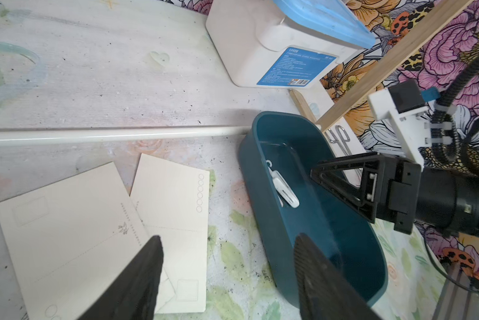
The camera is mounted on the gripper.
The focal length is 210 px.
- How far does the white bin at (284, 30) sit from the gripper fingertips?
A. 12 in
B. 9 in
C. 17 in
- A
